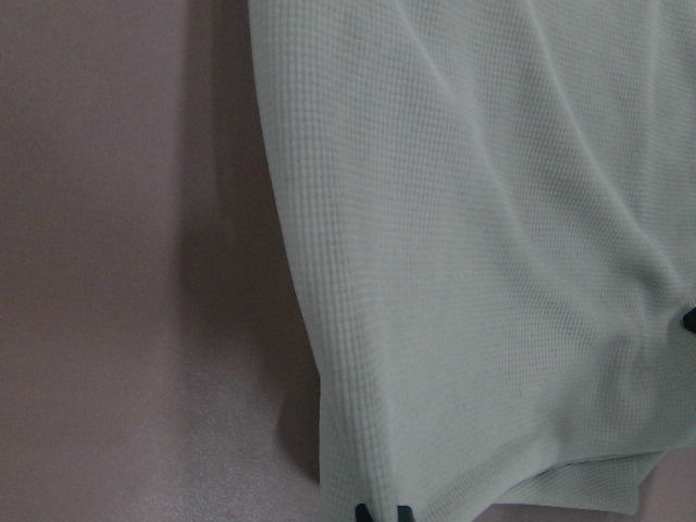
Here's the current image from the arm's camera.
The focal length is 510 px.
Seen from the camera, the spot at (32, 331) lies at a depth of 5.7 in.
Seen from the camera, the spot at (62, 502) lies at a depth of 6.1 in.
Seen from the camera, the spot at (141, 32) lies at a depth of 5.9 in.
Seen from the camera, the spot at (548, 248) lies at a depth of 8.9 in.
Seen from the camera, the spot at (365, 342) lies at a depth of 5.9 in.
